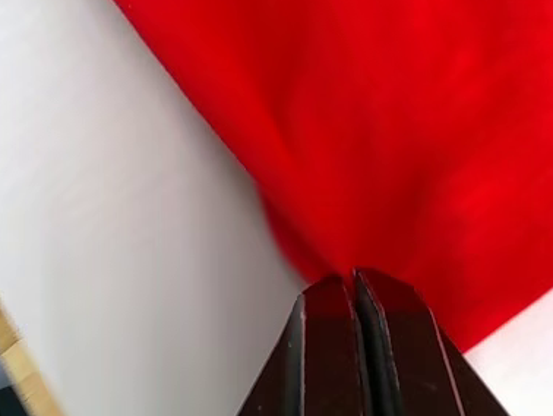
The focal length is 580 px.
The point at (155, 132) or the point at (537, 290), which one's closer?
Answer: The point at (537, 290)
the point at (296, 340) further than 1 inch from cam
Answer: Yes
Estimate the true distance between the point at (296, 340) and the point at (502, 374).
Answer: About 2.4 inches
